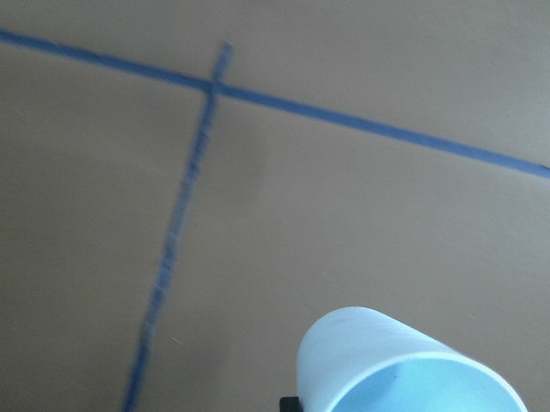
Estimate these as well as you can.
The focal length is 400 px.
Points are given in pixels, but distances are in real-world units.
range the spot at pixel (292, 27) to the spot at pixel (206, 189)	6 inches.
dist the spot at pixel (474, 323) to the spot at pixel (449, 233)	3 inches.
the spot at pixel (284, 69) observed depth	13 inches.
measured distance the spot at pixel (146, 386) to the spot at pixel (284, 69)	12 inches.
